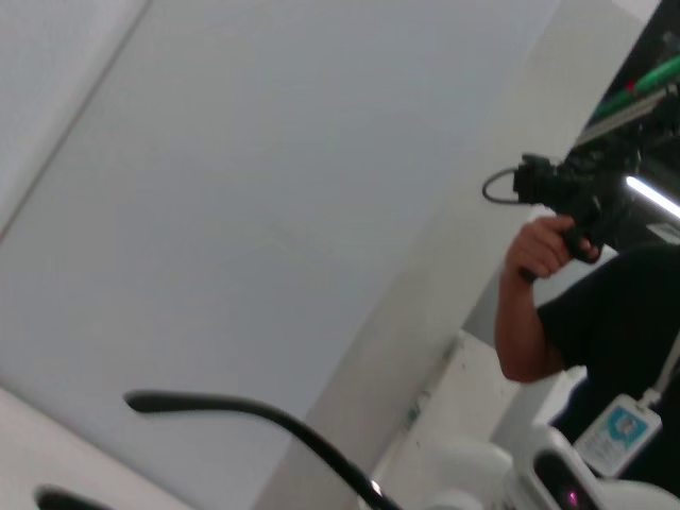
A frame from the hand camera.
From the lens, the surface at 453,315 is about 57 inches away.
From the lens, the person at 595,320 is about 35 inches away.
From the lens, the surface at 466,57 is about 27 inches away.
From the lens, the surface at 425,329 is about 56 inches away.
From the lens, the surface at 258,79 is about 27 inches away.
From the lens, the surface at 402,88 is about 27 inches away.
